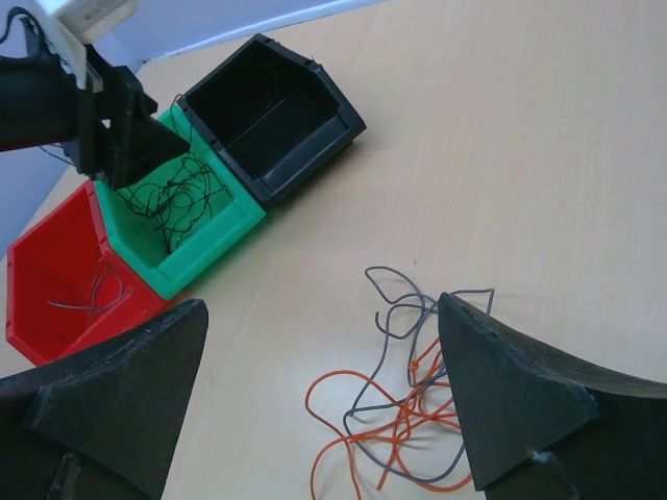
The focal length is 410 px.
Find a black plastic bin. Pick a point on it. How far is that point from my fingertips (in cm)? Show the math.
Where the fingertips would meet: at (320, 306), depth: about 14.9 cm
Black plastic bin: at (269, 109), depth: about 49.6 cm
Forward = object depth - fingertip depth = 49.6 - 14.9 = 34.7 cm
Right of the fingertips: about -7.4 cm
Down from the fingertips: about -19.2 cm
Straight-line distance = sqrt(forward^2 + right^2 + down^2) = sqrt(34.7^2 + (-7.4)^2 + (-19.2)^2) = 40.3 cm
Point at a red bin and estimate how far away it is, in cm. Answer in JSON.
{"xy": [75, 296], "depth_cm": 46.0}
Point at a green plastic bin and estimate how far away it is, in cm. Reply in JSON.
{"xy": [235, 213], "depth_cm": 36.6}
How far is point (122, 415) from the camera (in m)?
0.090
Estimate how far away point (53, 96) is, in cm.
27.1
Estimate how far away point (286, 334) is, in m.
0.329
